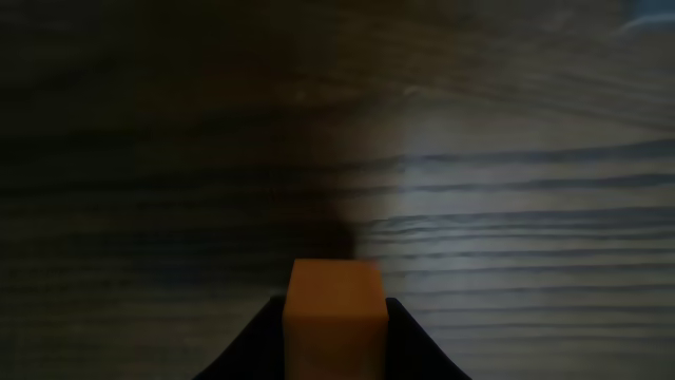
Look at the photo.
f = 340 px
the spot at [256, 100] depth value	10 cm
the table at [506, 158] depth	11 cm
the spot at [38, 280] camera depth	12 cm
depth of the spot at [182, 60]	10 cm
range to the spot at [264, 31]	10 cm
